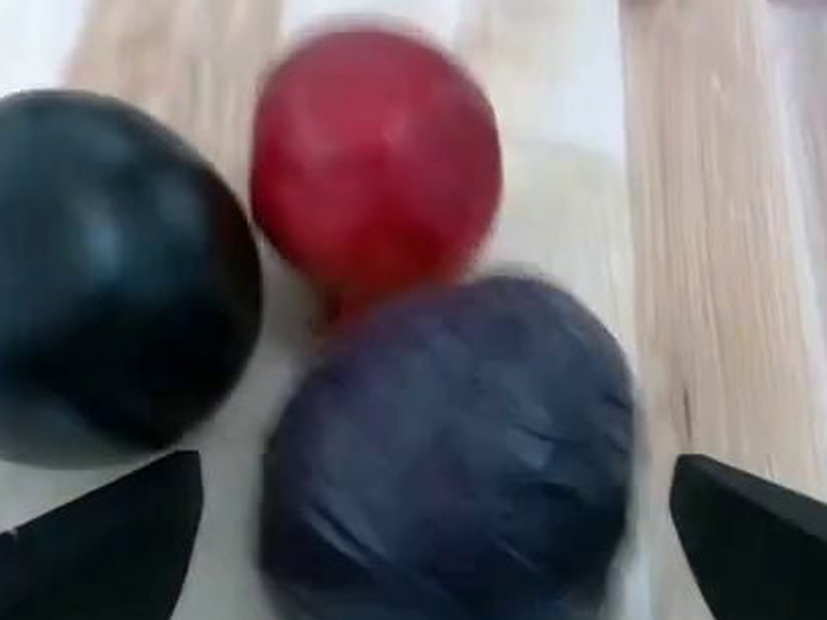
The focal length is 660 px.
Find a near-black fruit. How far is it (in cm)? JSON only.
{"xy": [53, 274], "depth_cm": 8.1}
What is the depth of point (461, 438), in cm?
7.5
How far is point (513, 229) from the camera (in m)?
0.145
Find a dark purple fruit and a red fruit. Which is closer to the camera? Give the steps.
Dark purple fruit: at (448, 515), depth ≈ 7.3 cm
Red fruit: at (380, 150), depth ≈ 9.7 cm
Compare the depths: 7.3 < 9.7
Closer: dark purple fruit
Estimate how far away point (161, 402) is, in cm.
9.2
